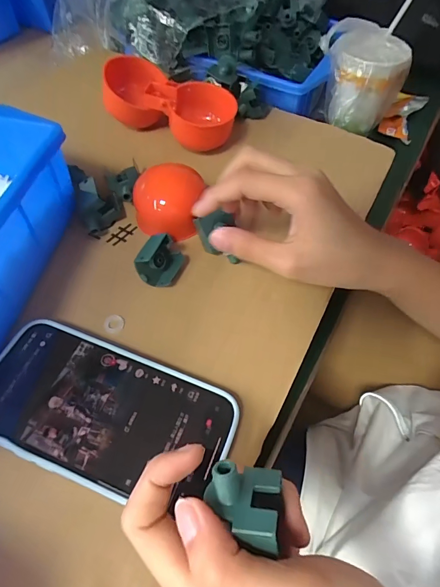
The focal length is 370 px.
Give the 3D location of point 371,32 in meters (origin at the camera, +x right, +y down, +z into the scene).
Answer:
(0.149, -0.256, 0.362)

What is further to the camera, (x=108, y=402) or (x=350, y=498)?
(x=350, y=498)

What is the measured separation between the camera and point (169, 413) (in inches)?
8.50

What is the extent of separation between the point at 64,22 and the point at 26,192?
443mm

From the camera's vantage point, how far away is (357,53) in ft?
1.185

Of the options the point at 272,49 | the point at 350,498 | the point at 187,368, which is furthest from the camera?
the point at 272,49

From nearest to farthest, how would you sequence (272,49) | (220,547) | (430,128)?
(220,547), (272,49), (430,128)

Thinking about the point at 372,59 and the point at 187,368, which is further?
the point at 372,59

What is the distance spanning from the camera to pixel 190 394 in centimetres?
22.2

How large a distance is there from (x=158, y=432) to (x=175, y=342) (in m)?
0.063

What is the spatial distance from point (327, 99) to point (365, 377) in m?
0.336

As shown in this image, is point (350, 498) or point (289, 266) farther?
point (350, 498)

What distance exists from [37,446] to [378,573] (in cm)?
26.8

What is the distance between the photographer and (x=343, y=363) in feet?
1.573

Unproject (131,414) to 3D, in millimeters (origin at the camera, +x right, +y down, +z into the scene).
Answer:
(-51, 70, 214)

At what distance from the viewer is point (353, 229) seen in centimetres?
23.3

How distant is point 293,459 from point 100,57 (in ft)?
1.858

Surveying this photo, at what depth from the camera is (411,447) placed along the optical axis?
1.117ft

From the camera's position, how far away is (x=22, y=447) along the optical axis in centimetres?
20.1

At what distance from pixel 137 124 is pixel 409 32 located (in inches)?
17.88

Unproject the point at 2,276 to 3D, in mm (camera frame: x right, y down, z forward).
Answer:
(-135, -11, 229)

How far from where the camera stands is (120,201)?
0.310 meters

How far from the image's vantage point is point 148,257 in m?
0.257
